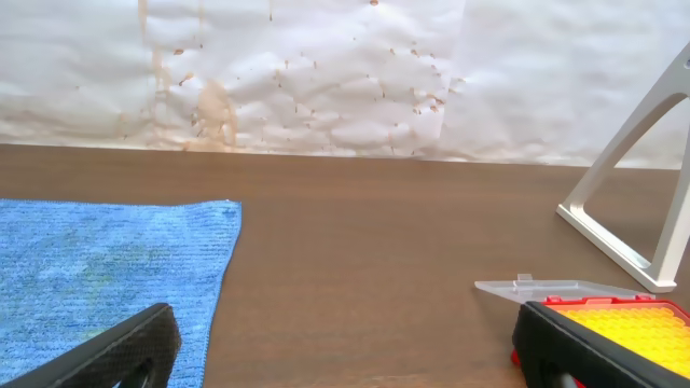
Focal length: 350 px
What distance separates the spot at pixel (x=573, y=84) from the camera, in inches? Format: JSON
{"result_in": 24.6}
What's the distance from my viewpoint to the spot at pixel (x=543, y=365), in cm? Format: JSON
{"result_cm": 7.8}
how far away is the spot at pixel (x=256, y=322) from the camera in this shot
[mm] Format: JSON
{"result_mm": 301}
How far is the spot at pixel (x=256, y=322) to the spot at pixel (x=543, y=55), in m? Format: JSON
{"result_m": 0.625}
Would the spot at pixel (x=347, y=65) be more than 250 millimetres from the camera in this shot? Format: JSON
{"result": true}
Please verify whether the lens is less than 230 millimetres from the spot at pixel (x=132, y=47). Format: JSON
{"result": false}
